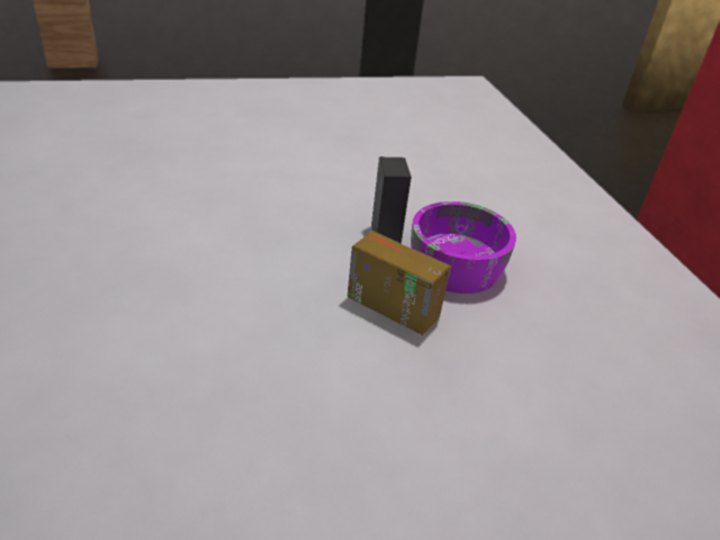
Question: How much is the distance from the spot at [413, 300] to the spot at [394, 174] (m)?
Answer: 0.098

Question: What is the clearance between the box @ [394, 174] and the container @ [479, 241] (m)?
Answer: 0.007

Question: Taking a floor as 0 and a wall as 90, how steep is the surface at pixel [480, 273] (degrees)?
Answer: 84

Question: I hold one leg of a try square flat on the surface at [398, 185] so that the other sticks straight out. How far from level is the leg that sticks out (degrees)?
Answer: 0

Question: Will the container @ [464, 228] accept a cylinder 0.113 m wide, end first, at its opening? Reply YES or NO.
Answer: NO

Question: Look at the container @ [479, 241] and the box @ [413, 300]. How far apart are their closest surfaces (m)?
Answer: 0.022

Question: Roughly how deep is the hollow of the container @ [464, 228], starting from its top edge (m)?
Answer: 0.025

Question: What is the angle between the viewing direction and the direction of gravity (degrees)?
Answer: 53

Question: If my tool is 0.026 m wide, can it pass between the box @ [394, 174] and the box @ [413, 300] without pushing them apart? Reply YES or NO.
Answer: YES

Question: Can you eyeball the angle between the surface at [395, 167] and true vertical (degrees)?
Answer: 90

